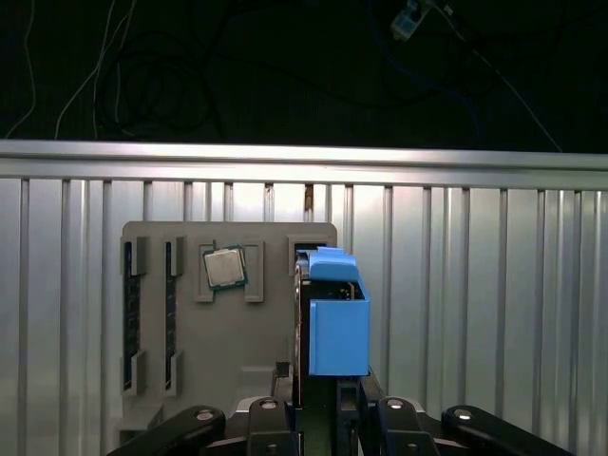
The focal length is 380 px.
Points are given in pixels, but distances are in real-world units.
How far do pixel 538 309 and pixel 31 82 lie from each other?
1.476 metres

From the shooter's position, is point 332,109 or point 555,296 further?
point 332,109

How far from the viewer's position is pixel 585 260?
0.386m

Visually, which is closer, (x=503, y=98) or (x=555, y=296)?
(x=555, y=296)

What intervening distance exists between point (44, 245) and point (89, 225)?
0.048 m

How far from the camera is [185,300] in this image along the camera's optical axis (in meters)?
0.362

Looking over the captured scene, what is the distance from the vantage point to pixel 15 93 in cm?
118.1

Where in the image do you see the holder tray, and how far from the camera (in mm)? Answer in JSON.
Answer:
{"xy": [227, 380], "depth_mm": 365}

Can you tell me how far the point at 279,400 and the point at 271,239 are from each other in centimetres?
25.6

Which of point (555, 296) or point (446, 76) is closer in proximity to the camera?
point (555, 296)

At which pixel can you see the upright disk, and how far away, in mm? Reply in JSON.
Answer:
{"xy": [334, 319], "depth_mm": 122}

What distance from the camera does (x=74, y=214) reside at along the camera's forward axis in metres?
0.366

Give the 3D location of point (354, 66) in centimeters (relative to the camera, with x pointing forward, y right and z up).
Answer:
(120.3, 16.4, 53.7)

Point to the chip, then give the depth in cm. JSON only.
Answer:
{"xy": [223, 268], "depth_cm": 35.2}

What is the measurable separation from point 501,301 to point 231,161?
12.16 inches

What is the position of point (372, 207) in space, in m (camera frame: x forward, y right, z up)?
(0.378, 0.069, 0.026)

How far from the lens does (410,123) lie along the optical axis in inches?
47.75

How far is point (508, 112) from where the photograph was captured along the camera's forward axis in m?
1.225

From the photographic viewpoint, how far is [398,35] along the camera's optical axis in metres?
1.204

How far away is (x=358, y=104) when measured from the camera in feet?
3.954
